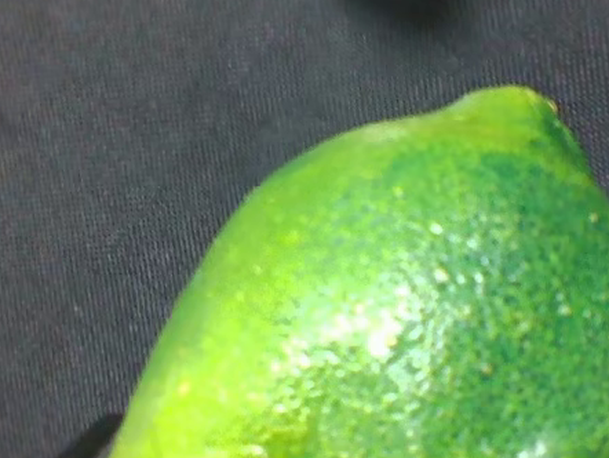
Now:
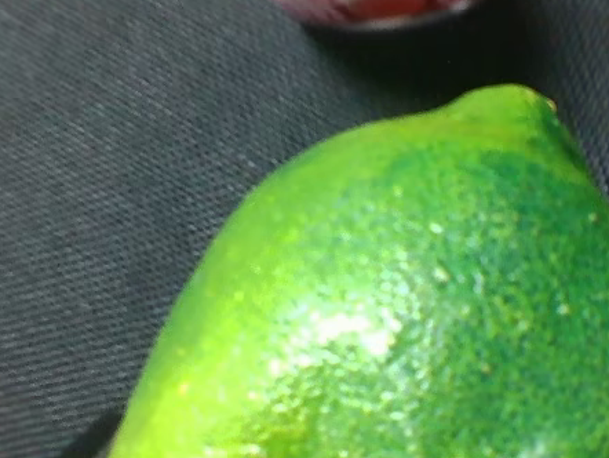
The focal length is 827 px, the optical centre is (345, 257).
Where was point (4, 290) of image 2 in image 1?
[98, 86]
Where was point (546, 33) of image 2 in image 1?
out of view
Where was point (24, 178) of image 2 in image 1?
[119, 15]
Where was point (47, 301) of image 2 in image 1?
[127, 96]
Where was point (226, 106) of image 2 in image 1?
out of view
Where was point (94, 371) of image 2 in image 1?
[154, 144]
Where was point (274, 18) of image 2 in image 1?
out of view
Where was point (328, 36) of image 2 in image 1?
out of view
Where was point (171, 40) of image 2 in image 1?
out of view
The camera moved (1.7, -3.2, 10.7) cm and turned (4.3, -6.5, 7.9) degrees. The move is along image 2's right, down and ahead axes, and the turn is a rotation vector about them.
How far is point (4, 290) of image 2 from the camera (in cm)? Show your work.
In image 1: (98, 86)
Lens distortion: small
Without the rotation = (98, 86) rotated by (-4.3, 6.5, -7.9) degrees = (183, 181)
Shift in x = 183 - 4 = 179 px
Pixels from centre = 183 - 345 = -162 px
Depth = (focal length * move right - pixels from centre * move ahead) / shift = (827 * 1.7 - (-162) * 10.7) / 179 = (1405.9 - (-1733.4)) / 179 = 3139.3 / 179 = 17.5 cm
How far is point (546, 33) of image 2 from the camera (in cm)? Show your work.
In image 1: out of view, so can't triangulate
Estimated depth ~ 14.5 cm
